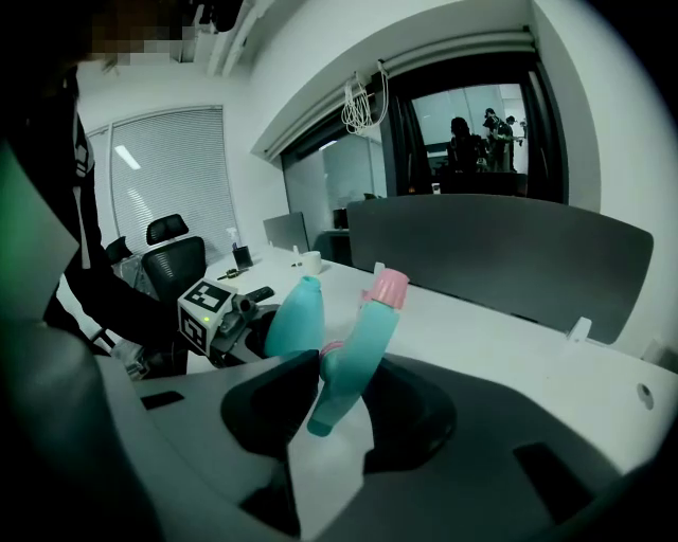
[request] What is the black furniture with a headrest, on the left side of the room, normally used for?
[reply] Sitting on
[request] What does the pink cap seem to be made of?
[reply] Plastic
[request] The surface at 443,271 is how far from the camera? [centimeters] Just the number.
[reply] 35.5
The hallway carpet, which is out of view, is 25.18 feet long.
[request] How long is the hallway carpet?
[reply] The hallway carpet is 25.18 feet long.
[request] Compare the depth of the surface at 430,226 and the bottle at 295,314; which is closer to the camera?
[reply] bottle at 295,314
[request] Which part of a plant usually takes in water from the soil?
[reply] The roots
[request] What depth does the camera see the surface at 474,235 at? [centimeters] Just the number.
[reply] 27.2
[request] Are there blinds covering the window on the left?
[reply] Yes, the window on the left is covered by blinds.
